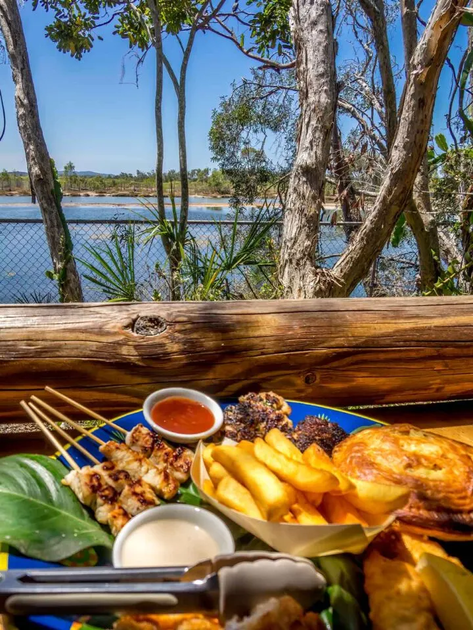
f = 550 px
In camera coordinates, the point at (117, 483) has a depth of 14.2 inches.
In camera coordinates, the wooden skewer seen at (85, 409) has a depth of 16.1 inches.
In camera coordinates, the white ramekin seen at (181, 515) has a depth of 13.2 inches.
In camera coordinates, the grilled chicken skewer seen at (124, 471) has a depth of 14.7 inches.
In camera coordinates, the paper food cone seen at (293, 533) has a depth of 11.1 inches.
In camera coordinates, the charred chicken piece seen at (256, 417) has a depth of 17.1 inches.
